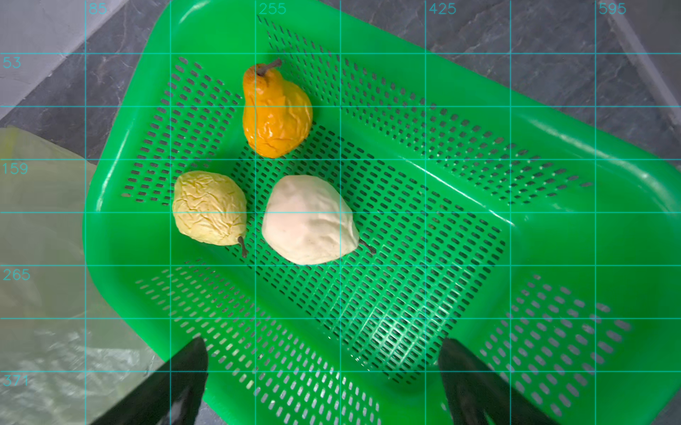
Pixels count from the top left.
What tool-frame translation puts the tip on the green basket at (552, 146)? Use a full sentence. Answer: For the jaws to reach the green basket at (552, 146), they need to travel 120 millimeters right, 60 millimeters up and 68 millimeters forward.
